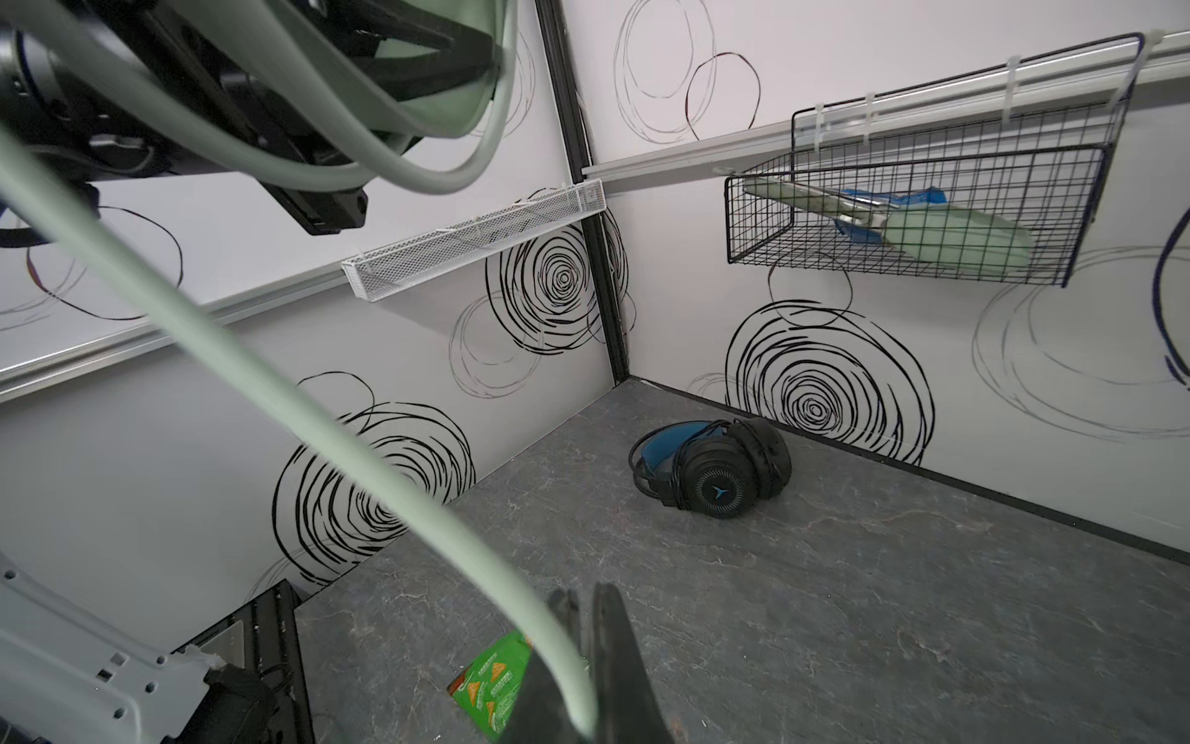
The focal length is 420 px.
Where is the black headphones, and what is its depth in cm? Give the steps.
Pixel: (708, 466)
Endpoints: (633, 473), (790, 465)
Size in pixels = √((790 − 633)² + (473 − 465)²) = 157 px
Actual size ≈ 20.7 cm
Depth = focal length × actual size / size in pixels = 420 × 20.7 / 157 = 55.4 cm
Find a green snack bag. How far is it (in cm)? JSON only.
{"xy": [485, 688], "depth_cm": 40.2}
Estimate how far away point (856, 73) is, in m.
0.47
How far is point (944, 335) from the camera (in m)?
0.51
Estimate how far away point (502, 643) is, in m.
0.44
